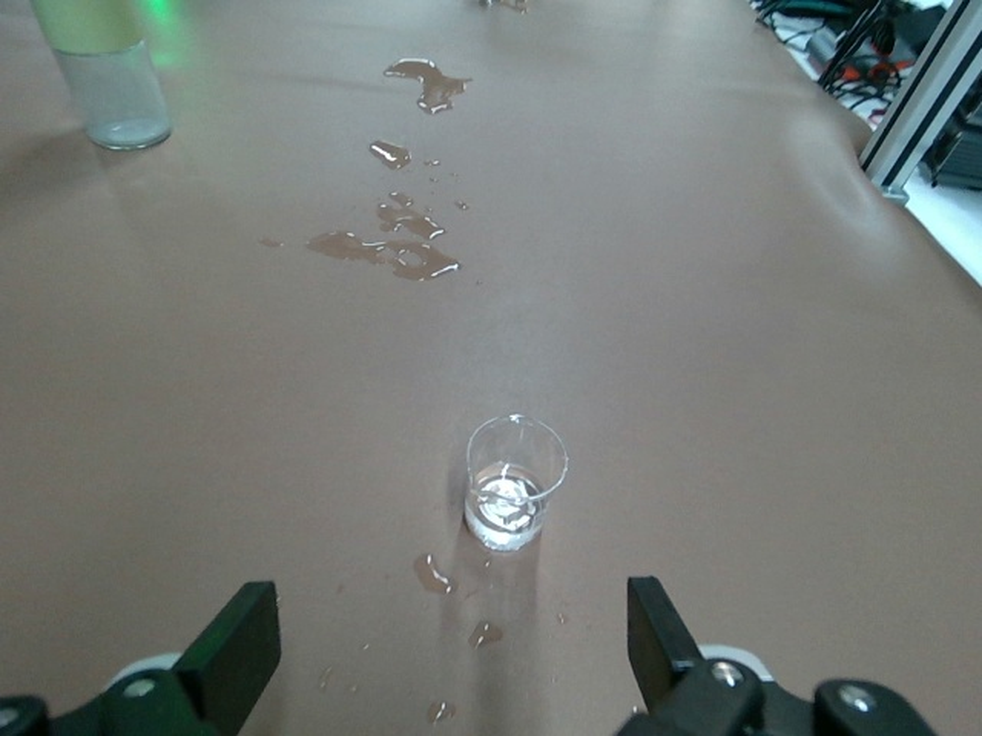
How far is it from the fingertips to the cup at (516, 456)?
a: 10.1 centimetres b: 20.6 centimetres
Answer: b
